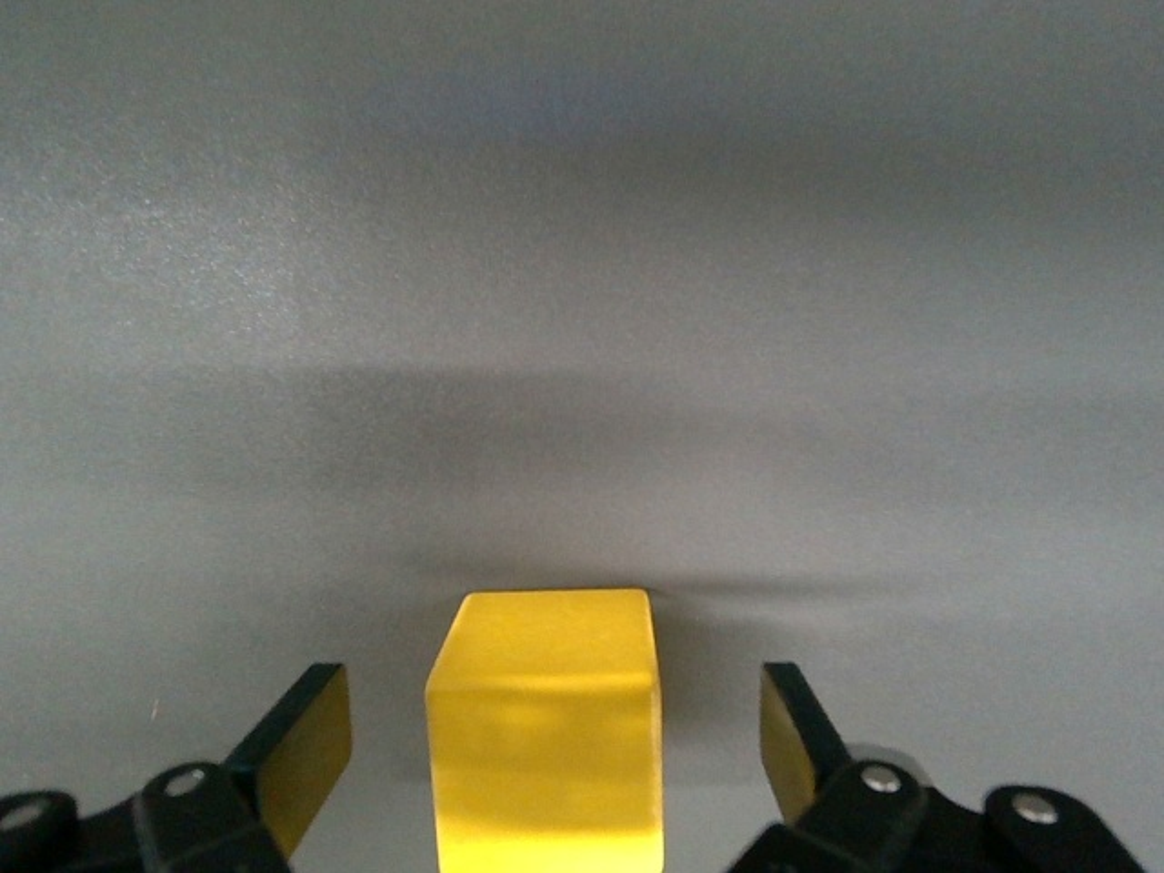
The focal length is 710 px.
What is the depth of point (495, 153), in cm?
17.1
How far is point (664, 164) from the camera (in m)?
0.172
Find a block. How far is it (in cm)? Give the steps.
Pixel: (542, 730)
Edge pixels: (428, 731), (661, 731)
Span in pixels = 661 − 428 = 233 px
Physical span ≈ 4.7 cm
Depth = focal length × physical span ÷ span in pixels = 710 × 4.7 ÷ 233 = 14.3 cm
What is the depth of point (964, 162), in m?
0.172
